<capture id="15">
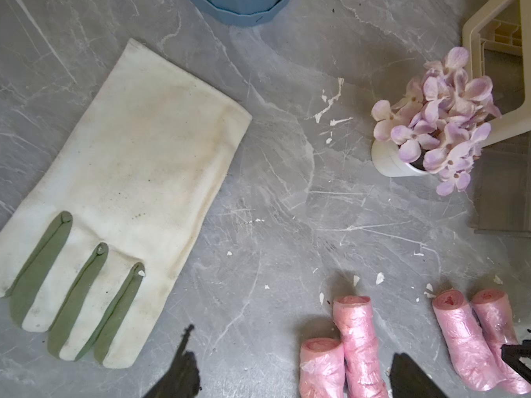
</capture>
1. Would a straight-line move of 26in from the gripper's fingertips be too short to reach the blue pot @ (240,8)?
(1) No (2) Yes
(1)
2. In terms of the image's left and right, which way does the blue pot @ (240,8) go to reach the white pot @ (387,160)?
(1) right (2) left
(1)
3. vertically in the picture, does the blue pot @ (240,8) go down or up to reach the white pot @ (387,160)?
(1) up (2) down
(2)
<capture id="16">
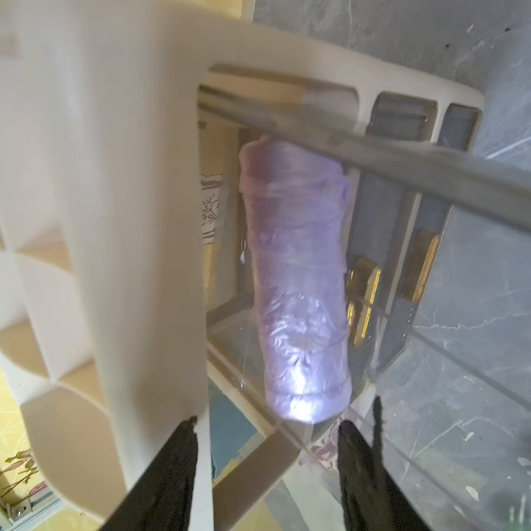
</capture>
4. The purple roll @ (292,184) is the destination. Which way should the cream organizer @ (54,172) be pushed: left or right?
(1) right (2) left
(1)
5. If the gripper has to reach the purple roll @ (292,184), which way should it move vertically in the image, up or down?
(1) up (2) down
(1)
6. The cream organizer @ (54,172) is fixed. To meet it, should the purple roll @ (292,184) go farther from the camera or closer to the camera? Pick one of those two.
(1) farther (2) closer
(2)
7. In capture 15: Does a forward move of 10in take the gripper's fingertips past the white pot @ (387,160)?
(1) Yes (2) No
(1)
